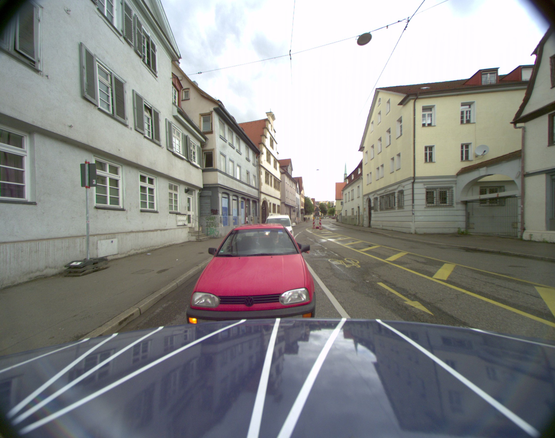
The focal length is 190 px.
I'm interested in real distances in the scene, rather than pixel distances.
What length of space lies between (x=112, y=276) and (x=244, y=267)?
187 inches

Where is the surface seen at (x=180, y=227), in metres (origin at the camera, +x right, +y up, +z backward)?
(-5.56, -0.34, -11.05)

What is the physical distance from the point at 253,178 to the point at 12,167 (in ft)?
60.5

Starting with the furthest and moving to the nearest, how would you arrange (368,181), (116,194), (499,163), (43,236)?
(368,181) → (499,163) → (116,194) → (43,236)

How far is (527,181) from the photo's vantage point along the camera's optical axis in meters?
10.4

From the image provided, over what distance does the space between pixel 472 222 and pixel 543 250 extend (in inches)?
302

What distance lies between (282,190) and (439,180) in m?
25.4

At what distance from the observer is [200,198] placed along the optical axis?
14485 millimetres

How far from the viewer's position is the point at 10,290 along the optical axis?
4.10 meters

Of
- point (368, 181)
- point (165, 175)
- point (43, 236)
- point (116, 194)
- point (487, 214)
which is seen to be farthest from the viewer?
point (368, 181)

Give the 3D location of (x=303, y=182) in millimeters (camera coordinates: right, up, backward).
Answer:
(7674, 12080, -61022)

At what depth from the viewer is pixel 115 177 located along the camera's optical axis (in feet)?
23.1

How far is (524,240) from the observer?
34.2ft

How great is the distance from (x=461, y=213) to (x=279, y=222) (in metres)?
14.0

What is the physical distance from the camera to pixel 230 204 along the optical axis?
16137mm

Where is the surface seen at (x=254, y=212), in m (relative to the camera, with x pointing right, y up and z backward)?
(-2.87, 1.05, -23.27)

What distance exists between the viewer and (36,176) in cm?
466

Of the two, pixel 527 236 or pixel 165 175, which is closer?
pixel 165 175

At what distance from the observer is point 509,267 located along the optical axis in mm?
6270

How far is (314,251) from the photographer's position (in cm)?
961

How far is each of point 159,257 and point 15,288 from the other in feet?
12.6

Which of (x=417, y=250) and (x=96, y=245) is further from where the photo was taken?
(x=417, y=250)

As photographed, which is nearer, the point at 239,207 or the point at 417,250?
the point at 417,250
